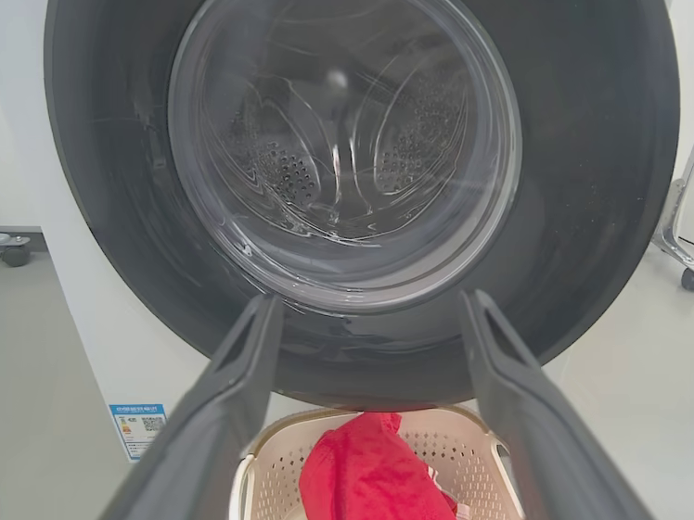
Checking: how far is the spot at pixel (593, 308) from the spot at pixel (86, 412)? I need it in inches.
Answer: 25.2in or so.
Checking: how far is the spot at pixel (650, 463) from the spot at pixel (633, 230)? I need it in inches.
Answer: 24.9in or so.
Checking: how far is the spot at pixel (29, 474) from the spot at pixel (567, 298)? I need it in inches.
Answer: 24.7in or so.
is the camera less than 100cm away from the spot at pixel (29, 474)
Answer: Yes.
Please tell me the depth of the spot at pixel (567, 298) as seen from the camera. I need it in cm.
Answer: Roughly 34.6cm.
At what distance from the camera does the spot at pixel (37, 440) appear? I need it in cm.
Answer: Around 58.0cm.
